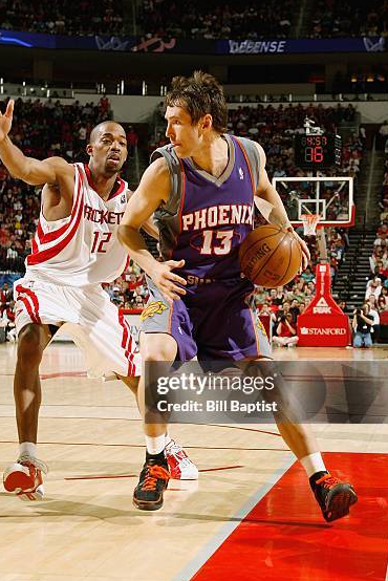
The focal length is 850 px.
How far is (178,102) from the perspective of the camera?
12.8 feet

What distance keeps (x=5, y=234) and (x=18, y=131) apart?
6.05 meters

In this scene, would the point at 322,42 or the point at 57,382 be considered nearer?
the point at 57,382

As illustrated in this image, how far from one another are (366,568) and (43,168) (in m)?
2.57

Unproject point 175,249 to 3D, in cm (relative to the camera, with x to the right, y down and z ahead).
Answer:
(-9, -19, 401)

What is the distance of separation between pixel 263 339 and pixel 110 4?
29.5 meters

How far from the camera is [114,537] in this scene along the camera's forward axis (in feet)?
11.1

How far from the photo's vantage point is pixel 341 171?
84.1 ft

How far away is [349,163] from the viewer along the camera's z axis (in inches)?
1021

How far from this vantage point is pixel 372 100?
27853mm

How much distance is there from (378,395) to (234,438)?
3459mm

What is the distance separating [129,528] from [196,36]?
2865 centimetres

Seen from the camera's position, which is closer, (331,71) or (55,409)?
(55,409)

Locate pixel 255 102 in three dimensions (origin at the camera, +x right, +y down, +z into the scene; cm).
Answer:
(207, -634, 2873)

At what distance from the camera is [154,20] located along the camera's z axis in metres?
30.8

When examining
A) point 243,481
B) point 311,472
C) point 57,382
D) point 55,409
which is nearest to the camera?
point 311,472

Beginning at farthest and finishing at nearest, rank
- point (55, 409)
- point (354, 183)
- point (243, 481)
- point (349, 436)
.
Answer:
1. point (354, 183)
2. point (55, 409)
3. point (349, 436)
4. point (243, 481)

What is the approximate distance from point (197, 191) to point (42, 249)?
3.89ft

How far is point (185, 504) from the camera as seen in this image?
4.03 meters

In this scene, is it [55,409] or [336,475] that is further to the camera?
[55,409]

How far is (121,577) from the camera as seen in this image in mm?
2859

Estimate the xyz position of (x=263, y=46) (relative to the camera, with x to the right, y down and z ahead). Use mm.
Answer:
(2382, -8329, 29121)

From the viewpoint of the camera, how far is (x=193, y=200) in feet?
12.9
